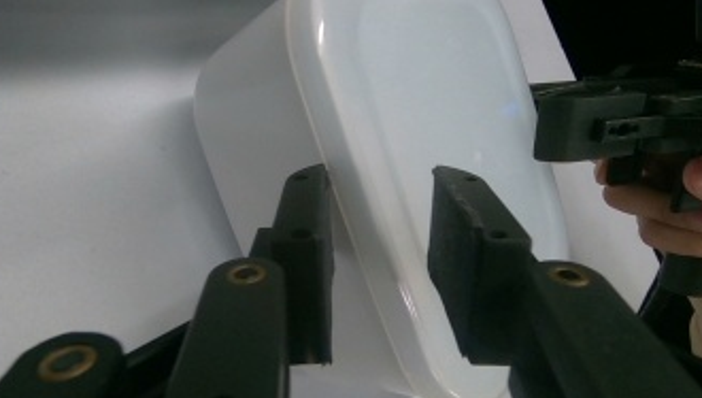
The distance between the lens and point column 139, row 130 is 14.2 cm.
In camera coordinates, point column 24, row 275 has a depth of 11.0 cm.
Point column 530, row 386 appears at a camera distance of 7.2 cm.
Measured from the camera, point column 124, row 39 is 14.8 cm away.
